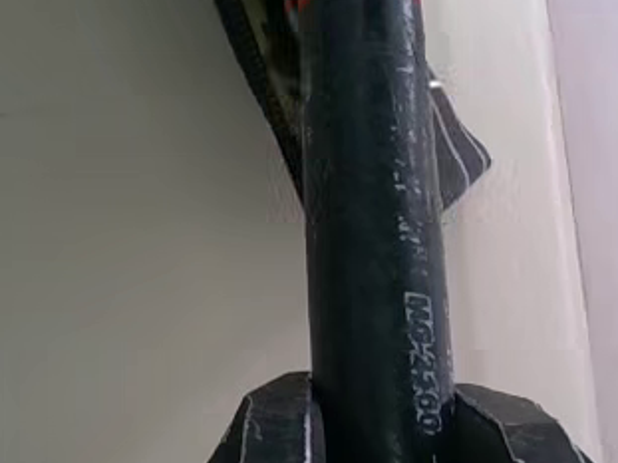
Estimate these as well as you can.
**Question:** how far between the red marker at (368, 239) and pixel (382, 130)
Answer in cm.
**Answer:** 1.5 cm

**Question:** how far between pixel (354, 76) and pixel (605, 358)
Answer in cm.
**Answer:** 21.5 cm

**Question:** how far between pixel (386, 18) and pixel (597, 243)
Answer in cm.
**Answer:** 21.2 cm

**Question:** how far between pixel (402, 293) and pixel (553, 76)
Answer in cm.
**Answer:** 23.4 cm

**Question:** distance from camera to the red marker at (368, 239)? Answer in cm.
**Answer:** 9.6 cm

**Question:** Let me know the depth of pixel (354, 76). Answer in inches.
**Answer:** 4.1 in

